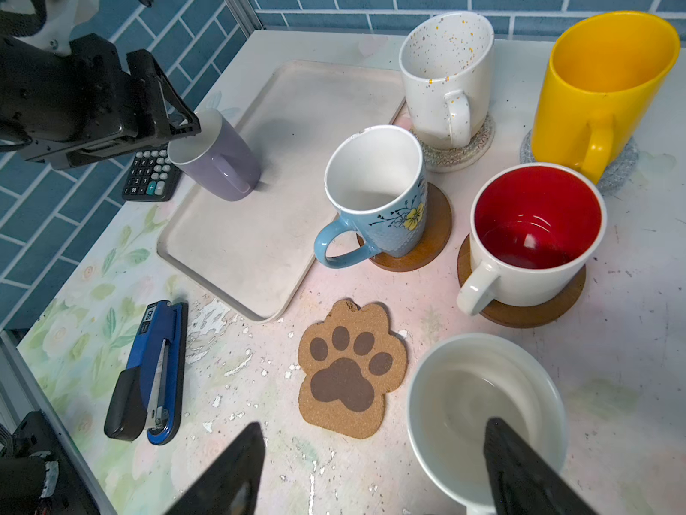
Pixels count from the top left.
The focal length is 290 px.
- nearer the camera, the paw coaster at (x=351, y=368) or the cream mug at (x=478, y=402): the cream mug
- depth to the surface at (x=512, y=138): 32.6 cm
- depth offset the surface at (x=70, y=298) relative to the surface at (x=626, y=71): 29.2 cm
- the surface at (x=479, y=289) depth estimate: 20.4 cm
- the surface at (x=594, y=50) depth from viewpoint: 23.4 cm
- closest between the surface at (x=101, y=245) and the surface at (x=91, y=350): the surface at (x=91, y=350)
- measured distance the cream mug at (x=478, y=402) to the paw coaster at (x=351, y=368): 12.0 cm
